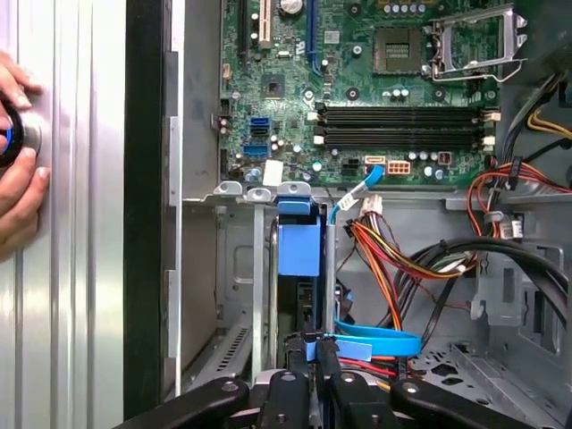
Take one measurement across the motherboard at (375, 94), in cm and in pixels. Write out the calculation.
Real span ≈ 24.8 cm
Opposite edges: (221, 94), (497, 94)
Span in the image = 497 − 221 = 276 px
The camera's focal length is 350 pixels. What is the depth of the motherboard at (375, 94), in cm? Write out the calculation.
Depth = focal length × real span / span in the image = 350 × 24.8 / 276 = 31.4 cm
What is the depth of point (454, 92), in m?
0.314
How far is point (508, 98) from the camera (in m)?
0.318
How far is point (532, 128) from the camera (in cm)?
28.2
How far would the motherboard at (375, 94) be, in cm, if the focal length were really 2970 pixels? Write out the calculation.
Depth = focal length × real span / span in the image = 2970 × 24.8 / 276 = 266.9 cm
